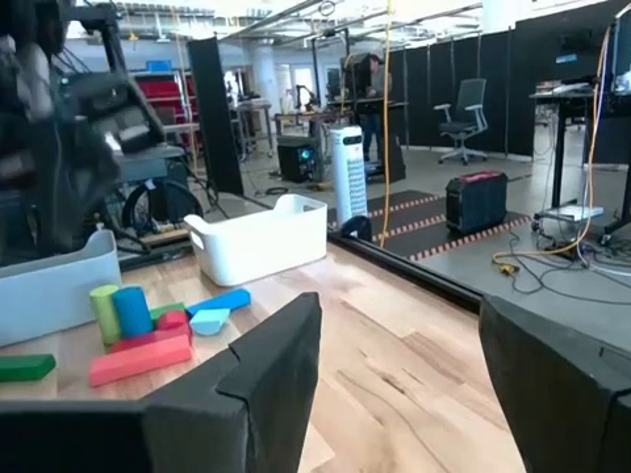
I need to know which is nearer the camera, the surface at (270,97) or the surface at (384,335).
surface at (384,335)
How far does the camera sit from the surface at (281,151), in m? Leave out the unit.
5.24
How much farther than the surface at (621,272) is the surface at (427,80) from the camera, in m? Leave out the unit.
2.92
